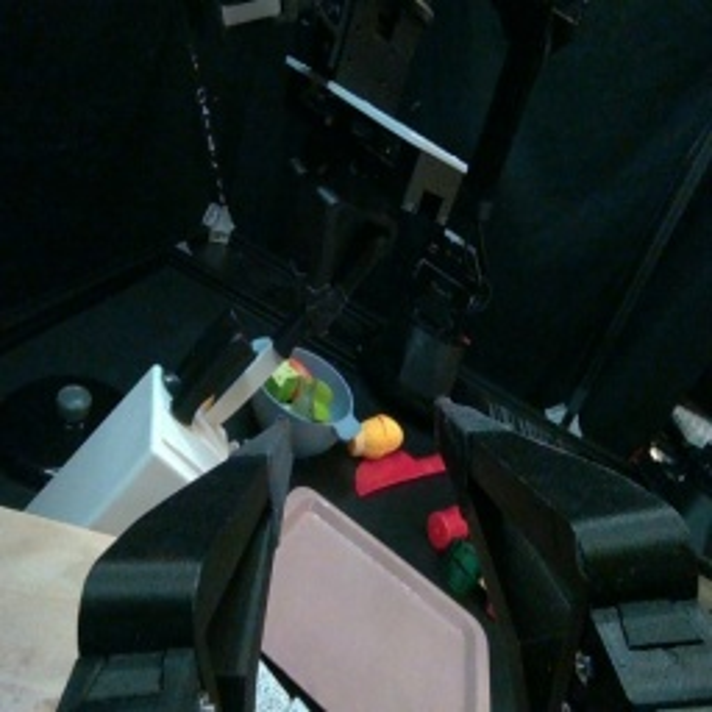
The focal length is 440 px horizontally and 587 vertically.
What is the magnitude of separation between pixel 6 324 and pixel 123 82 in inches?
9.59

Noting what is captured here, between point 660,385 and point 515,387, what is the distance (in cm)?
26.8

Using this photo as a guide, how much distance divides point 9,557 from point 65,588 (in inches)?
1.00

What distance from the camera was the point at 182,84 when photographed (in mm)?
606

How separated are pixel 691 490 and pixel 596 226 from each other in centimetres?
37.9

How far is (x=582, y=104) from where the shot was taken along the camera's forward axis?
73.9cm

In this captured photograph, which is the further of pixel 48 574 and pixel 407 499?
pixel 407 499

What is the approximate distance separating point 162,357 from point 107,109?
223 millimetres

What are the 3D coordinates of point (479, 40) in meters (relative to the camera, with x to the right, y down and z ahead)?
(0.204, -0.400, 0.723)

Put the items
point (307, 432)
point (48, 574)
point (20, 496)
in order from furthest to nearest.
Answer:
point (307, 432)
point (20, 496)
point (48, 574)

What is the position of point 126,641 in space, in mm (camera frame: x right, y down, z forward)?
(-37, 34, 68)

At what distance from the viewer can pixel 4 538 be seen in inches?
7.57

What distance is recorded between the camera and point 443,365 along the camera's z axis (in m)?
0.658

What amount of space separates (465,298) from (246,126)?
463mm

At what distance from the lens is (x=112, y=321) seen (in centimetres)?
52.6

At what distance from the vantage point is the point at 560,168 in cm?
77.3

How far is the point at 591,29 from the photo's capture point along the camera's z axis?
707 mm

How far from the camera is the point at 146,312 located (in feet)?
1.854

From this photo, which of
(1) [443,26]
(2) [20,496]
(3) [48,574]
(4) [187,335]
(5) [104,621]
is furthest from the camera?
(1) [443,26]

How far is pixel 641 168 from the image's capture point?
0.749 meters

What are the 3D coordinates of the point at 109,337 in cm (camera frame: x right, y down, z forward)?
(-28.8, -1.9, 50.3)

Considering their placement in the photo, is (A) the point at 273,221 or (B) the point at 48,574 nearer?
(B) the point at 48,574

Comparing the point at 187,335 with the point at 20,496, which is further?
the point at 187,335
